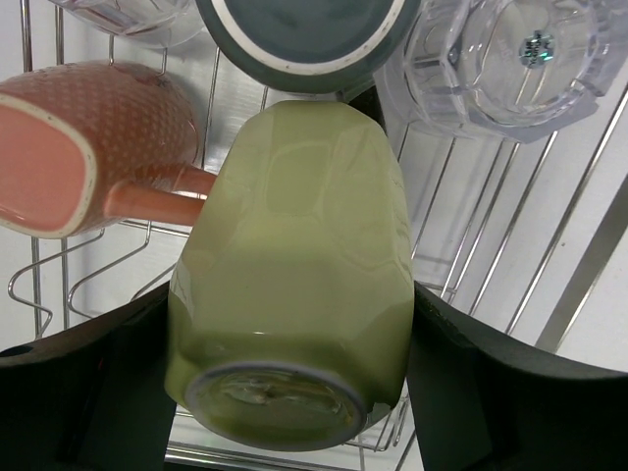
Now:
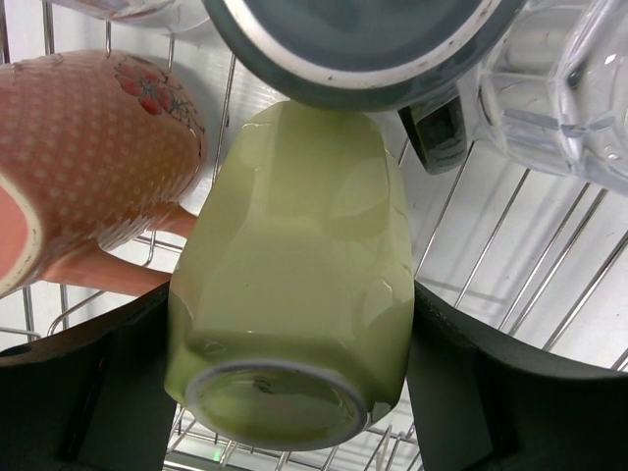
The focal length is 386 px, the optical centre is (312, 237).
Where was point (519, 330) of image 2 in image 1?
[461, 285]
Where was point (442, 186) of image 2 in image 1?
hidden
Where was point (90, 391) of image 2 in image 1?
on the gripper
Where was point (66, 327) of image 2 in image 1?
[63, 317]
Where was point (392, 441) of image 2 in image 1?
hidden
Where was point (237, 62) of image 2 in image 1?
[218, 69]
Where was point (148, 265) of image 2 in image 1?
[144, 248]
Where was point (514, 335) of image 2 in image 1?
[461, 290]
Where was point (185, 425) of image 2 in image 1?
hidden
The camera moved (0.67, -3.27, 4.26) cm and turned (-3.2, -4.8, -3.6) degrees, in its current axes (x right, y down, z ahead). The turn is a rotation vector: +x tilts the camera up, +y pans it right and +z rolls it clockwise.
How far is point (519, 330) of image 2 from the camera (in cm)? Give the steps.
Same point in image 1: (461, 285)
Lens distortion: small
With the camera's turn undone = (461, 285) rotated by (3.2, 4.8, 3.6) degrees = (496, 275)
Disparity in y = 275 - 330 = -55 px
Pixels from centre = 275 - 237 = 38 px
Depth = (focal length · move down - pixels from centre · move ahead) / disparity = (386 · (-3.27) - 38 · 4.26) / (-55) = (-1262.22 - 161.88) / (-55) = -1424.1 / (-55) = 25.9 cm
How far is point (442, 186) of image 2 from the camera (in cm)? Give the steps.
Same point in image 1: hidden, so can't triangulate
Depth by eye ≈ 22.0 cm
